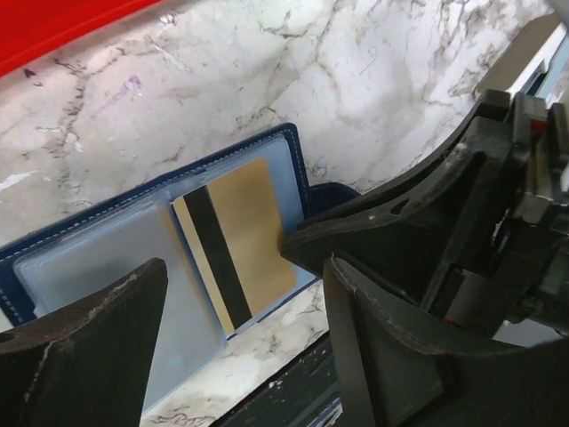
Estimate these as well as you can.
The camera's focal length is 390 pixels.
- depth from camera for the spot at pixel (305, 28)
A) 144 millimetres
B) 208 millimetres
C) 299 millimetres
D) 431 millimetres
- B) 208 millimetres
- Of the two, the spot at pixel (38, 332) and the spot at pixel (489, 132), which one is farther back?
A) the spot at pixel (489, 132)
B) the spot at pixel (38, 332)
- A) the spot at pixel (489, 132)
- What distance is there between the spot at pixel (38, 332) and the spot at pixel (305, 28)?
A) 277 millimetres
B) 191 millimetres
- B) 191 millimetres
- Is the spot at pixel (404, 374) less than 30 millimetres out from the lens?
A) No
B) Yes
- A) No
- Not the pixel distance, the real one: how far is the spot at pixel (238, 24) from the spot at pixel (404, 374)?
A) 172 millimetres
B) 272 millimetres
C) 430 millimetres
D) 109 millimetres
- A) 172 millimetres
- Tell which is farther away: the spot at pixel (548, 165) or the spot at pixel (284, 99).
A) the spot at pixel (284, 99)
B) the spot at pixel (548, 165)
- A) the spot at pixel (284, 99)
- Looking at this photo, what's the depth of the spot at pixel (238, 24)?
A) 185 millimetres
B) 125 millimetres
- A) 185 millimetres
